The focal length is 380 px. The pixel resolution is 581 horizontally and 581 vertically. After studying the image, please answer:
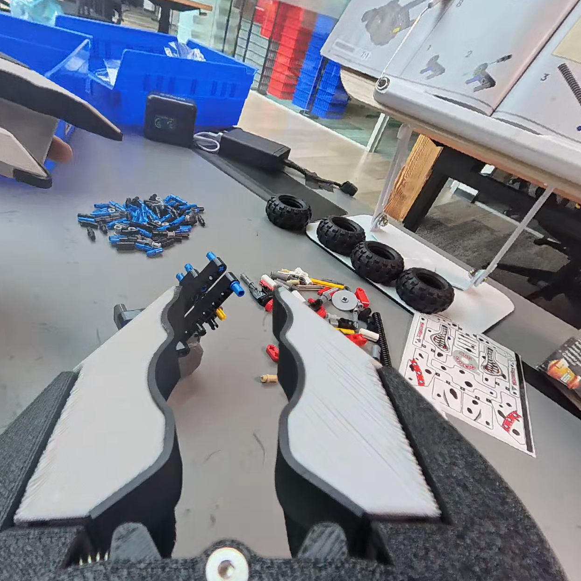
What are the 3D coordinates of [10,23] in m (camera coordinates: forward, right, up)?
(0.500, -0.387, 0.364)

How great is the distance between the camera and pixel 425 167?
256.0 centimetres

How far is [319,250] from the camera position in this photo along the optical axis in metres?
0.45

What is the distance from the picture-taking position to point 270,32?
4.89 meters

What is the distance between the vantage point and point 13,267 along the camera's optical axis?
267 mm

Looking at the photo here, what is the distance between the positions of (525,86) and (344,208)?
0.880 feet

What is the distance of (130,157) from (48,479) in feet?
1.72

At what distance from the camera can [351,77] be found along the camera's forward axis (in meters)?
0.43

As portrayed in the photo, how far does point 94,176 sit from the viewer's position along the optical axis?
1.401ft

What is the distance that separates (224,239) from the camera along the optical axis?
0.41 metres

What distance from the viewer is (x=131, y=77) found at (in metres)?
0.56

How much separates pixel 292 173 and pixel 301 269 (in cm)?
31.3

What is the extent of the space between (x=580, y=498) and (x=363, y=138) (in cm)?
465.5

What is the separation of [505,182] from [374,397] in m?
1.79

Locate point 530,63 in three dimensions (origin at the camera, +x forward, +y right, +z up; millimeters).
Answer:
(358, 185, 177)

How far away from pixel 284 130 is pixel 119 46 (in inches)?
132.49

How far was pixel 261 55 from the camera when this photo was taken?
506.8 centimetres

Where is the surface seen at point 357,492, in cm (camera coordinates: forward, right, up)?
(6.5, 1.1, -3.6)
